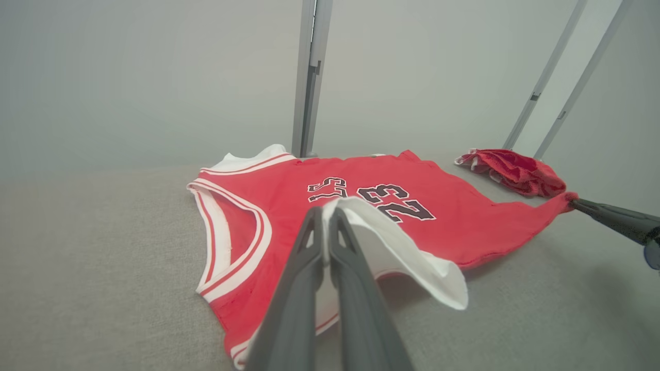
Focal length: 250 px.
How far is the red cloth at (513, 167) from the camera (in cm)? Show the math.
Real size ≈ 6.0 cm
Endpoints: (505, 185), (520, 154)
Size in the image = sqrt((520 - 505)^2 + (185 - 154)^2) = 34 px
Distance = focal length * real size / size in the image = 250 * 6.0 / 34 = 44.1 cm
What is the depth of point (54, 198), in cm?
27.8
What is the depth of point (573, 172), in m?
0.979
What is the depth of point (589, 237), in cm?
37.1
